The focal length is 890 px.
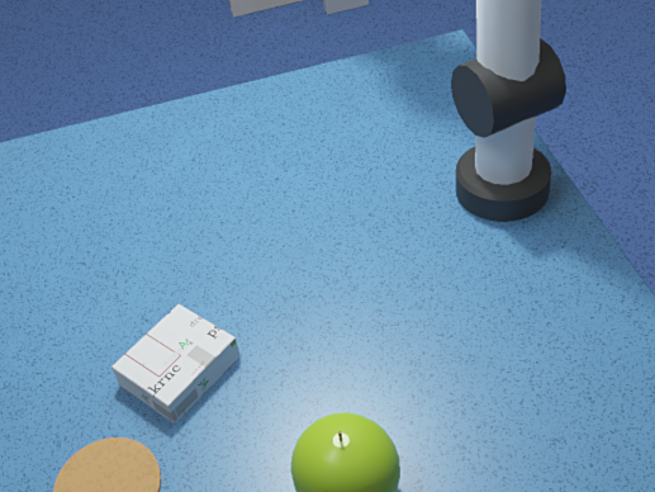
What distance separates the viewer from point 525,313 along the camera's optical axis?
0.798 meters

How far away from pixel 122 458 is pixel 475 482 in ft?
0.924

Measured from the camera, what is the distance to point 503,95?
2.554 ft

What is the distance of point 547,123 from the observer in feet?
6.435

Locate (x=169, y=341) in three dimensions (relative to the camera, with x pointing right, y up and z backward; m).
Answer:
(-0.139, -0.084, -0.775)

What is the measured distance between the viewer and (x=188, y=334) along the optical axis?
0.779 m

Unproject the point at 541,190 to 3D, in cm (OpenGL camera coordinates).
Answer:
(20.1, 5.2, -86.2)

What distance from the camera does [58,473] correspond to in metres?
0.719

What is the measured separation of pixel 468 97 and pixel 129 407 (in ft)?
1.328

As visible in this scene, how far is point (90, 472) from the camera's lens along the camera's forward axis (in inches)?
28.26

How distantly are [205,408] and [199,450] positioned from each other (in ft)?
0.133

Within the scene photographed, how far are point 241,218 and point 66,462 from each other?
0.309 metres

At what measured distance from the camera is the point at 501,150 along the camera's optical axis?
836mm

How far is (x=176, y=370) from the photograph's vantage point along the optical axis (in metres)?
0.752

